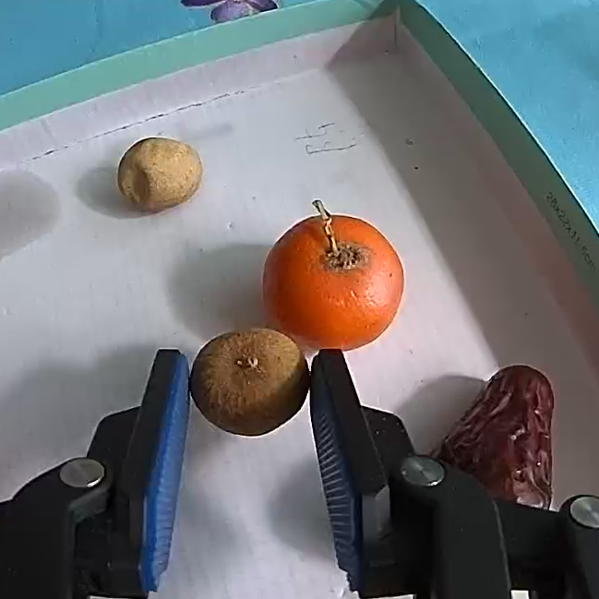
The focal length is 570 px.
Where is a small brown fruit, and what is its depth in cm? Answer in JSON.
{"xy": [247, 384], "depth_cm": 11.7}
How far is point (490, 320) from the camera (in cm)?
15.0
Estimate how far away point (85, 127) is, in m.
0.21
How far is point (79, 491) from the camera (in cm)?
7.5
